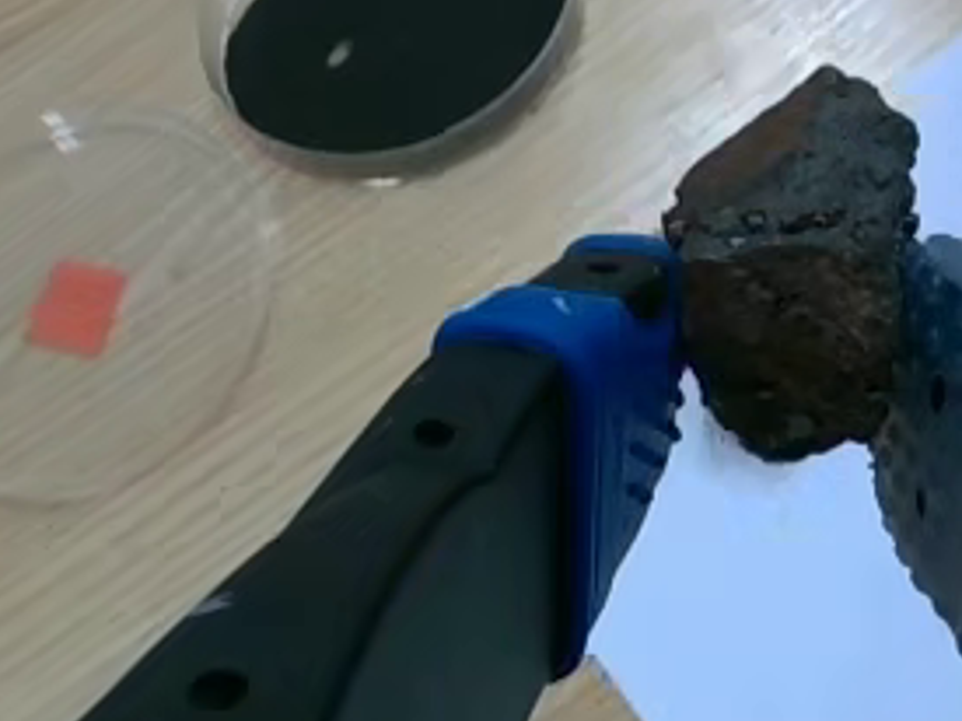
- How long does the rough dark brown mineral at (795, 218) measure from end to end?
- I make the rough dark brown mineral at (795, 218) about 3.9 cm.
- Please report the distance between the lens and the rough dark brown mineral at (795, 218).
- 13.6 cm, roughly.
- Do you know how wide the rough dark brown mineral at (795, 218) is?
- Around 2.1 cm, I'd say.
